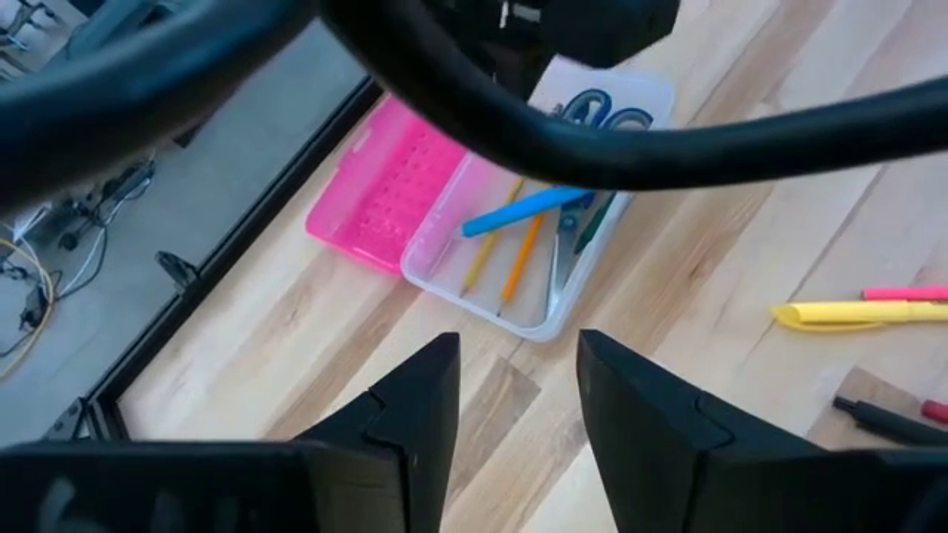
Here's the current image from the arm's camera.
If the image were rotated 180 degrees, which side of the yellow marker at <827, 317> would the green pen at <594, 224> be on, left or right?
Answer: Right
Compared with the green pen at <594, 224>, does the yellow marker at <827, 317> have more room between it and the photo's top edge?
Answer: Yes
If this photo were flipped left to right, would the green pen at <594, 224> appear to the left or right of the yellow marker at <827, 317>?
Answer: Right
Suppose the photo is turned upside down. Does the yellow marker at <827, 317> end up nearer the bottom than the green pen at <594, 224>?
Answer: No
